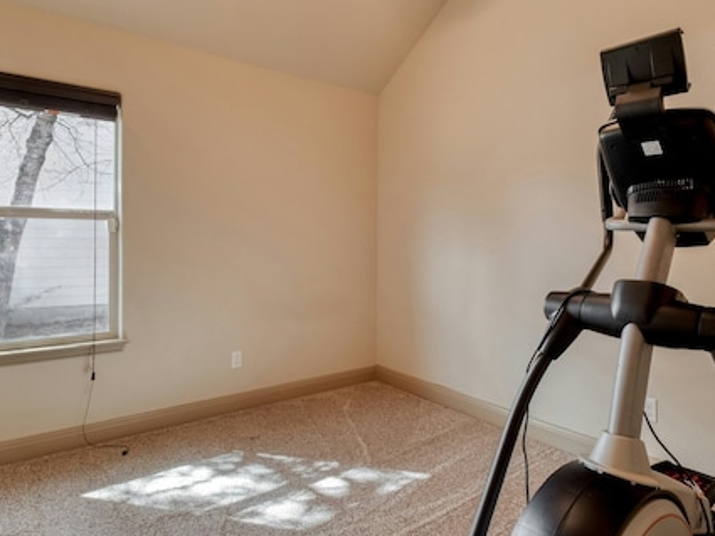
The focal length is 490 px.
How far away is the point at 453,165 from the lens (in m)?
3.26

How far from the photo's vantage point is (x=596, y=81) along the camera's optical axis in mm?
2462

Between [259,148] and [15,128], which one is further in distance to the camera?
[259,148]

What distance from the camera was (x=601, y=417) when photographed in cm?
251

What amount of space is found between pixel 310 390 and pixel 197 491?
1.40m

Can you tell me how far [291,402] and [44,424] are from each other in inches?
57.5

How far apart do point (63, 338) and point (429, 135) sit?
8.61 feet

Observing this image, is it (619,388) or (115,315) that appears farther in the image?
(115,315)

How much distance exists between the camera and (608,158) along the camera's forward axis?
122cm

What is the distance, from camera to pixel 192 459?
102 inches

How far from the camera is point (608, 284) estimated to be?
2.46 m

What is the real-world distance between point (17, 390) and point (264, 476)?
53.4 inches

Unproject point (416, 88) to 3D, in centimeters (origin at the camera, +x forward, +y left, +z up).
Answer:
(354, -44, 133)

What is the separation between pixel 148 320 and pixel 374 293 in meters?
1.73

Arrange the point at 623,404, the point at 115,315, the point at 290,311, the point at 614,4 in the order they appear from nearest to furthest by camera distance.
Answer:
the point at 623,404 < the point at 614,4 < the point at 115,315 < the point at 290,311

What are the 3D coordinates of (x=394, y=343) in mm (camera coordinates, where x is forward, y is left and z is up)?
(3812, -293, -587)

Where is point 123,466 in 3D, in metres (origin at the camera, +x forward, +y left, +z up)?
(2.52, 1.18, -1.00)

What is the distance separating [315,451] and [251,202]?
1.64 metres

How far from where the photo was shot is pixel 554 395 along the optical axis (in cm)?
273

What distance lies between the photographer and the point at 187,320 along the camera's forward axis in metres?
3.07

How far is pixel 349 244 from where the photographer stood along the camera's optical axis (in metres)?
3.81

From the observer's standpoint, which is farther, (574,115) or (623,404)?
(574,115)

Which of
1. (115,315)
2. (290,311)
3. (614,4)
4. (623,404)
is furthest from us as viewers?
(290,311)
